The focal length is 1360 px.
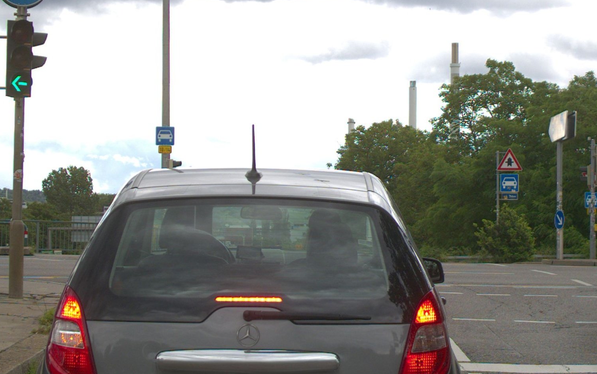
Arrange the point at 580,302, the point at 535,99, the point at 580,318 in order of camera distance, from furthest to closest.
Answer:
the point at 535,99 > the point at 580,302 > the point at 580,318

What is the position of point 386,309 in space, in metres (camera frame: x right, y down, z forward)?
(0.34, 0.47, 5.24)

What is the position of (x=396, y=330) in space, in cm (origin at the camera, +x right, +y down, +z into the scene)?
(37, 54, 520)

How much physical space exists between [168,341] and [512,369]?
6.69 meters

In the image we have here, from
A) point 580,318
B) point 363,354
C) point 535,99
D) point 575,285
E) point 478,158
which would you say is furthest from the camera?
point 535,99

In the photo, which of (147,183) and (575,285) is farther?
(575,285)

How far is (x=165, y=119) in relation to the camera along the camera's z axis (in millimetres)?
43382

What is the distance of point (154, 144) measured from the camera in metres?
43.6

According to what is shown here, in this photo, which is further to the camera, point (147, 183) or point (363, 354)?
point (147, 183)

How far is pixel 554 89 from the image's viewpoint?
6059cm

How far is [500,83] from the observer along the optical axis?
73092 millimetres

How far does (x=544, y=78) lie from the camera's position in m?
74.2

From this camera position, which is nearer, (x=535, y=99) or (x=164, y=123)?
(x=164, y=123)

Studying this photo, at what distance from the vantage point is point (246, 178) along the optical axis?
5.71 meters

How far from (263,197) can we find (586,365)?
724cm

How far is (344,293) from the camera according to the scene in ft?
16.7

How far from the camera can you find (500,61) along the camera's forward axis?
75.4 m

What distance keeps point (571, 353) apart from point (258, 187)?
7682 millimetres

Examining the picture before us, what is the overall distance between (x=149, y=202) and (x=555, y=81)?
187 feet

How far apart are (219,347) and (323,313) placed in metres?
0.41

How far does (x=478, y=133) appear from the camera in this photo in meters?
74.8

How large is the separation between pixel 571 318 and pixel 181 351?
11.8 metres

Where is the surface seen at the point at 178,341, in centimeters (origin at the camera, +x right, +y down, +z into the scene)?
(-45, 57, 506)
